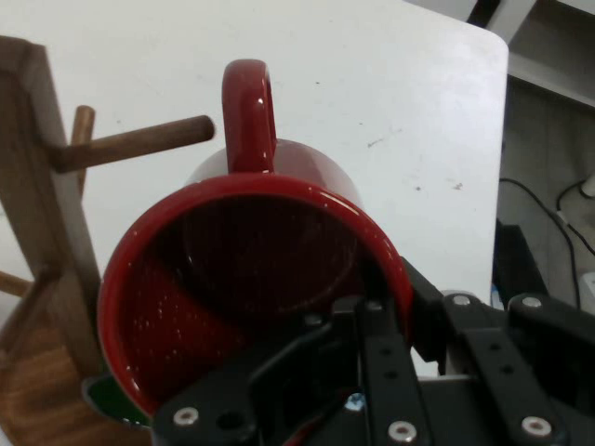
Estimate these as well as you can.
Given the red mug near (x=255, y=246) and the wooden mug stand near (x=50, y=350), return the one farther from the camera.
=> wooden mug stand
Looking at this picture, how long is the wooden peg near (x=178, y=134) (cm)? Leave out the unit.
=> 5.7
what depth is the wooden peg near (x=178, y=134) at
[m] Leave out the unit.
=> 0.195
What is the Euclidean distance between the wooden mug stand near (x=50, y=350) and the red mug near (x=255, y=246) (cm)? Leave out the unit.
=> 24.1
